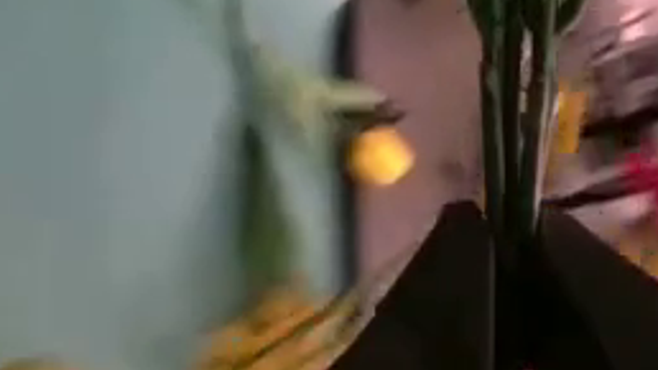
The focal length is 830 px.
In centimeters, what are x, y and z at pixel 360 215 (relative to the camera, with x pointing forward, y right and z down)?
(68.4, 2.8, 2.4)

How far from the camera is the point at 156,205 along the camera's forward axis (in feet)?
1.57

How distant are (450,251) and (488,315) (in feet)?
0.05

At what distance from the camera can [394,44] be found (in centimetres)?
297.6

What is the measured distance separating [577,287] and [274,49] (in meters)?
0.55

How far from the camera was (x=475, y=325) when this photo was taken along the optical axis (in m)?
0.07

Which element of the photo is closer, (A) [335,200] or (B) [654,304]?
(B) [654,304]

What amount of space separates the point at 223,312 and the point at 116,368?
0.09 meters

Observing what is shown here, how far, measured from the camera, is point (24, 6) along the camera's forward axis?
42.4cm

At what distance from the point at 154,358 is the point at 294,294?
14.2 centimetres

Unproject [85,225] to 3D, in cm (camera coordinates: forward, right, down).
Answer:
(42.8, -11.6, 1.8)

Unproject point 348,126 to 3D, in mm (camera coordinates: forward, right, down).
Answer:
(676, 17, -48)

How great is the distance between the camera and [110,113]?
0.46 metres

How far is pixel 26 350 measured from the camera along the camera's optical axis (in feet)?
1.26

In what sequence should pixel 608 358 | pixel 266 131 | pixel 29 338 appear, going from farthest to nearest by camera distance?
pixel 266 131, pixel 29 338, pixel 608 358

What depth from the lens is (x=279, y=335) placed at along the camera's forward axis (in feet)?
1.81

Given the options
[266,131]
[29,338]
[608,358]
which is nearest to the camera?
[608,358]

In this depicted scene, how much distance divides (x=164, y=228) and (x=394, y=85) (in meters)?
2.47

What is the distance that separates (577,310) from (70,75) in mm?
399

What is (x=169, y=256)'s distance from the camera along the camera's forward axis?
479 millimetres

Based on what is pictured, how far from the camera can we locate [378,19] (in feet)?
9.54

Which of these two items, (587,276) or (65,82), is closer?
(587,276)

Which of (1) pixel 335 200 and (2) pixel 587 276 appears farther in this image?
(1) pixel 335 200
